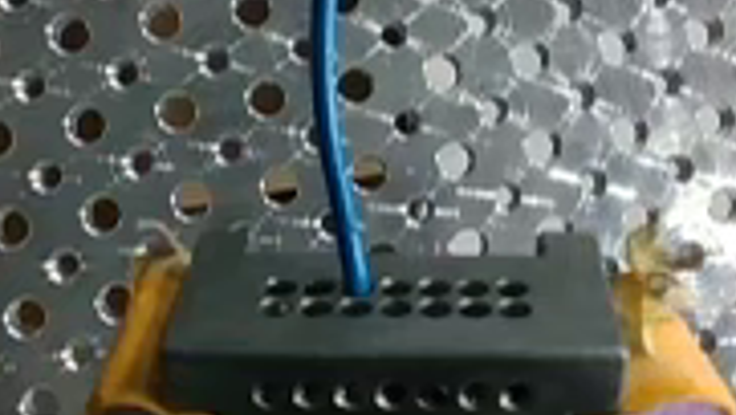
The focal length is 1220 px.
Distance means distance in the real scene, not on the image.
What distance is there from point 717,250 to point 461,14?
3.28 inches

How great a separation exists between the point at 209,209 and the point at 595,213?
91 mm

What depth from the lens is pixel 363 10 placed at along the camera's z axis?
0.925ft

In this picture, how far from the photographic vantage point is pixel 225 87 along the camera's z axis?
28.0 centimetres

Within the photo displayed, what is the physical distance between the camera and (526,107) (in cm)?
28.8

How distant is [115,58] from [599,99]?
112 millimetres

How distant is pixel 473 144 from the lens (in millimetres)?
287

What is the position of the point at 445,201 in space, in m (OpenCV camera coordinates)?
(0.018, -0.001, 0.287)

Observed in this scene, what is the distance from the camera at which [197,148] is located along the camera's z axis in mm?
281

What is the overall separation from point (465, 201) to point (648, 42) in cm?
5.7

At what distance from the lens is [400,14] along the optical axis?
0.929 ft

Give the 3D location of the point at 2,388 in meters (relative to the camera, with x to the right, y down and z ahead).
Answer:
(-0.083, 0.041, 0.279)

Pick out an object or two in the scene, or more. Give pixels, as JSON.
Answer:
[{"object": "black connector", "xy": [388, 323]}]

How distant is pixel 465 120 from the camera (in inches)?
11.28

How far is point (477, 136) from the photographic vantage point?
11.31 inches
